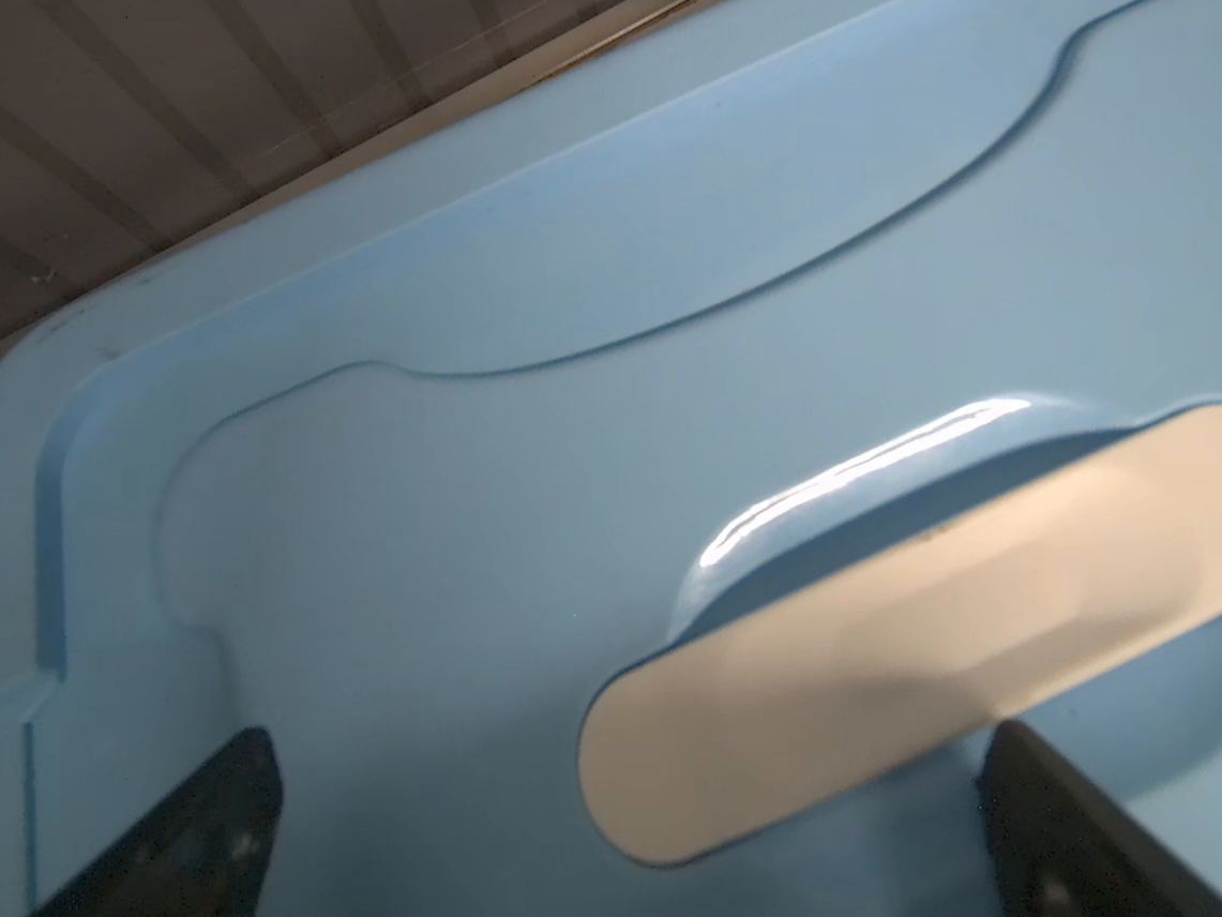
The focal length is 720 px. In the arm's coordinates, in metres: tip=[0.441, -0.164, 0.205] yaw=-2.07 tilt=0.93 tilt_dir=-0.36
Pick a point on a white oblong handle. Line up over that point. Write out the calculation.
White oblong handle: at (1114, 554)
Going straight down, the gripper lands at: (635, 770)
Gap right in the image: about 0.071 m
Gap up in the image: about 0.025 m
Image right, in the arm's axes = (cos(yaw), sin(yaw)) = (cos(-2.07), sin(-2.07)) = (-0.479, -0.878)
Image up, in the arm's axes = (-sin(yaw), cos(yaw)) = (0.878, -0.479)
Move = gap right * image right + gap up * image up = 0.071 * (-0.479, -0.878) + 0.025 * (0.878, -0.479) = (-0.012, -0.074) m
Target = tip + move = (0.441, -0.164) + (-0.012, -0.074) = (0.429, -0.238) m
Distance to move = sqrt((-0.012)^2 + (-0.074)^2) = 0.075 m
Lined up to begin with (within 0.02 m)? 0.075 >= 0.02, so no
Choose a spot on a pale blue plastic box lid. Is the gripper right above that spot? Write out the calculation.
Pale blue plastic box lid: at (1207, 121)
Going straight down, the gripper lands at: (635, 770)
Gap right in the image: about 0.106 m
Gap up in the image: about 0.094 m
Image right, in the arm's axes = (cos(yaw), sin(yaw)) = (cos(-2.07), sin(-2.07)) = (-0.479, -0.878)
Image up, in the arm's axes = (-sin(yaw), cos(yaw)) = (0.878, -0.479)
Move = gap right * image right + gap up * image up = 0.106 * (-0.479, -0.878) + 0.094 * (0.878, -0.479) = (0.032, -0.138) m
Target = tip + move = (0.441, -0.164) + (0.032, -0.138) = (0.473, -0.302) m
Distance to move = sqrt(0.032^2 + (-0.138)^2) = 0.142 m
Lined up (within 0.02 m)? 0.142 >= 0.02, so no
